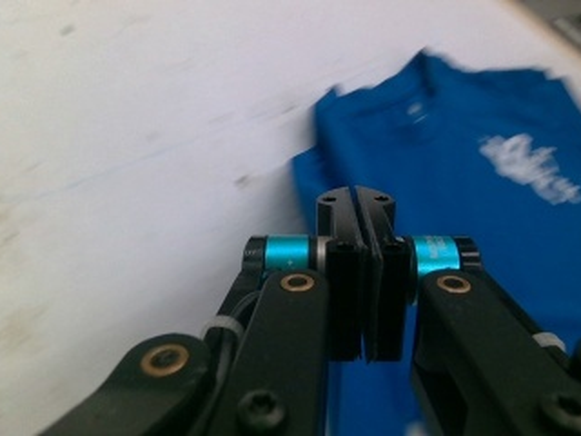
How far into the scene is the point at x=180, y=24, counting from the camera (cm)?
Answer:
approximately 29.9 centimetres
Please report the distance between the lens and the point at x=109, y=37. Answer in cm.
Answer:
approximately 27.2 centimetres
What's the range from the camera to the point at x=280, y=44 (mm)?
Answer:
approximately 320 millimetres
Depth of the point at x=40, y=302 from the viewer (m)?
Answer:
approximately 0.174 metres
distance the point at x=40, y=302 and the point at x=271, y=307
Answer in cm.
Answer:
approximately 14.8 centimetres
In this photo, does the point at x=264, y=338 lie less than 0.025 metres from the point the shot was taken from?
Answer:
no
